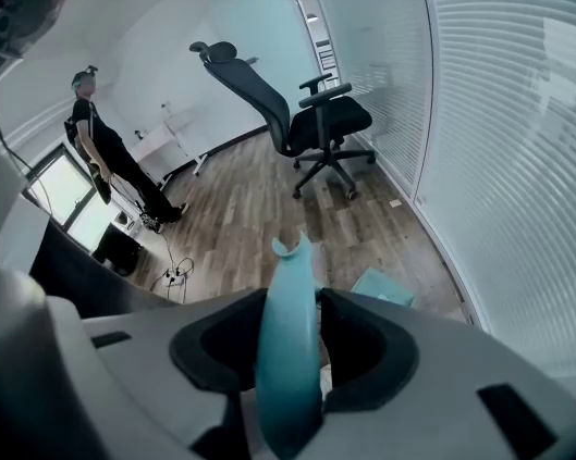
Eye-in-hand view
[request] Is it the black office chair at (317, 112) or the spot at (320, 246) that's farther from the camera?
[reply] The spot at (320, 246)
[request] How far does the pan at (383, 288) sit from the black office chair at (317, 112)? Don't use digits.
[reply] Eighty-six centimetres
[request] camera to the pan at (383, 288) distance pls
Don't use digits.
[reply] Sixty-five centimetres
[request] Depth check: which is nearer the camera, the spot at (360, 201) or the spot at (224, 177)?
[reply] The spot at (360, 201)
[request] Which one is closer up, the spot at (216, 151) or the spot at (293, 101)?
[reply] The spot at (293, 101)
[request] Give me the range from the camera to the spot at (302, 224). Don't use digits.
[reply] One hundred five centimetres
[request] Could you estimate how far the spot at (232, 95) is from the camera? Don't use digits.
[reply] One hundred eighty-seven centimetres
